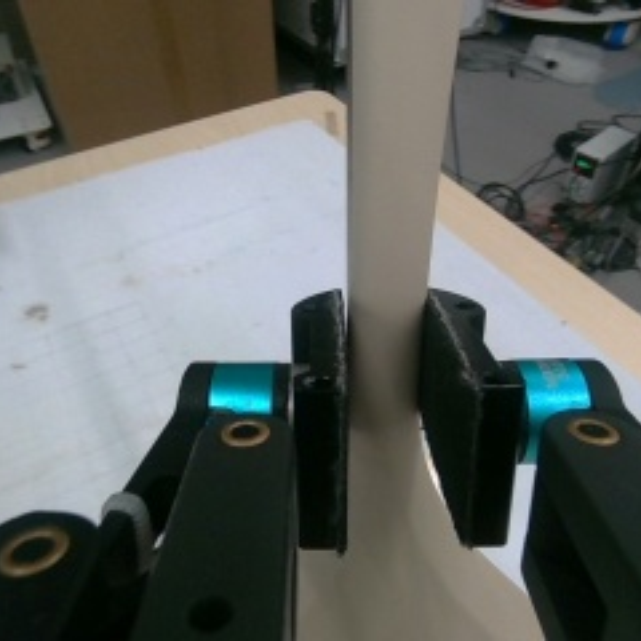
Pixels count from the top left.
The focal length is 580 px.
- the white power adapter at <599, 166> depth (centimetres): 153
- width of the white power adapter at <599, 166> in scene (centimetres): 13
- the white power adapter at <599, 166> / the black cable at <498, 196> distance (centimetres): 28
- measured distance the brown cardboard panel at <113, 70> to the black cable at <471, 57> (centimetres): 146
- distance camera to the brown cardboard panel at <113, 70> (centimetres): 178
